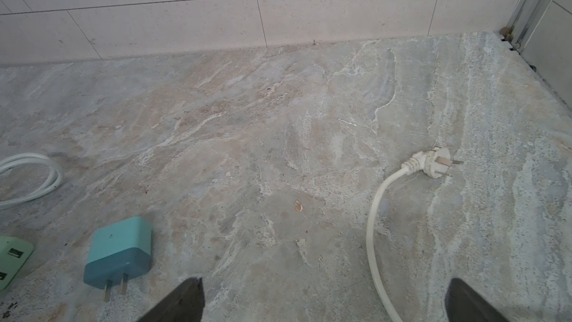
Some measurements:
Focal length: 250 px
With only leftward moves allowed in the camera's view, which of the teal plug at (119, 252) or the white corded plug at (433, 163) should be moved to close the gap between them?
the white corded plug

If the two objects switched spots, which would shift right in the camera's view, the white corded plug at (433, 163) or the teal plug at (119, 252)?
the teal plug

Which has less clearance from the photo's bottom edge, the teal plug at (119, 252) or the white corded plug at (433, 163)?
the teal plug

